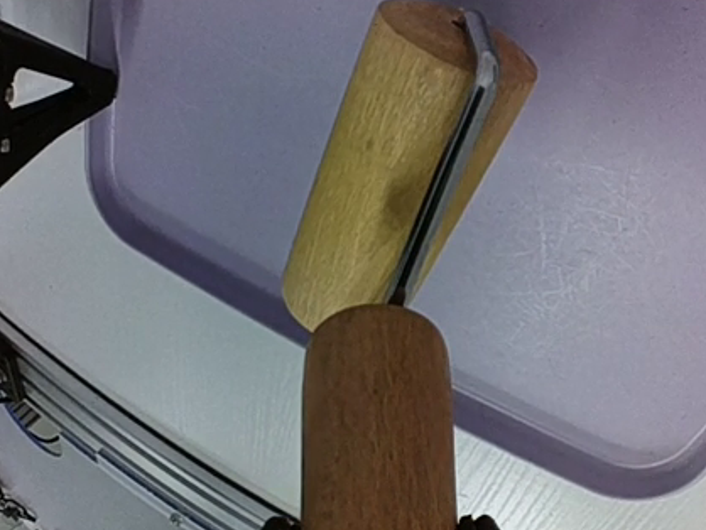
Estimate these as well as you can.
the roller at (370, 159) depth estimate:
12.9 cm.
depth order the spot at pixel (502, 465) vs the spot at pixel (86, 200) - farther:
The spot at pixel (86, 200).
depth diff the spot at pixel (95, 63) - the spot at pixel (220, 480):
-13.0 cm.
